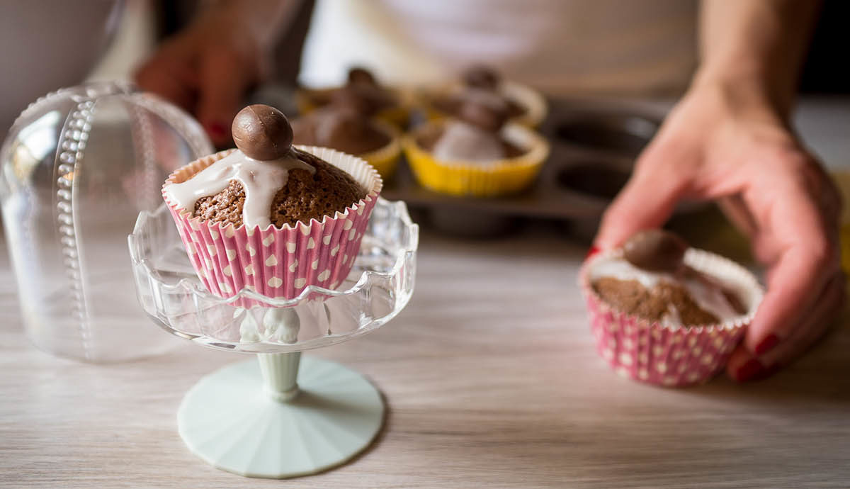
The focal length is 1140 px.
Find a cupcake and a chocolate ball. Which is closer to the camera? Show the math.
Cupcake: pixel (271, 210), depth ≈ 37.3 cm
Chocolate ball: pixel (655, 251), depth ≈ 45.7 cm
Comparison: 37.3 < 45.7
Closer to the camera: cupcake
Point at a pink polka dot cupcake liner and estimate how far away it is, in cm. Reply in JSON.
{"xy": [275, 245], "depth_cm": 37.4}
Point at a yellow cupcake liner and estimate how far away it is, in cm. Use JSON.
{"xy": [477, 171], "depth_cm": 57.0}
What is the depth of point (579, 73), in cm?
72.2
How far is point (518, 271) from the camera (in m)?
0.55
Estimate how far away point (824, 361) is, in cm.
48.5
